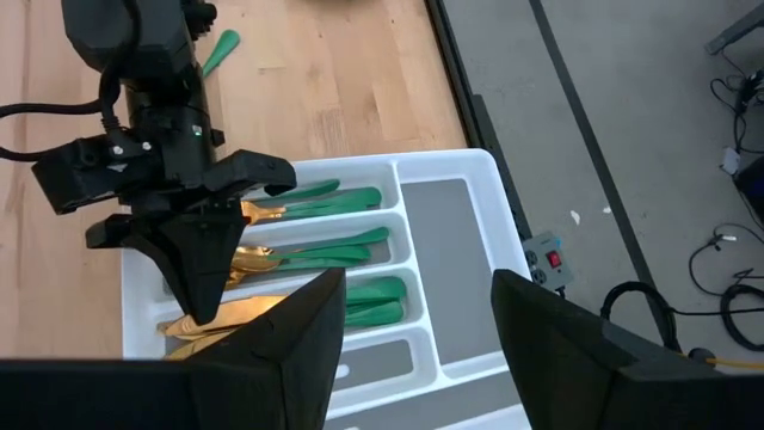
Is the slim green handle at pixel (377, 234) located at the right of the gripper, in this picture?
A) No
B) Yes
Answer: A
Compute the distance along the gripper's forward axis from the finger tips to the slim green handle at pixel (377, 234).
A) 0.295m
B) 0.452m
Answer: A
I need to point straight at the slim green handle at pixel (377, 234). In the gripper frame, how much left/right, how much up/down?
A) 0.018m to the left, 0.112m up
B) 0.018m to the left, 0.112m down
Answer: B
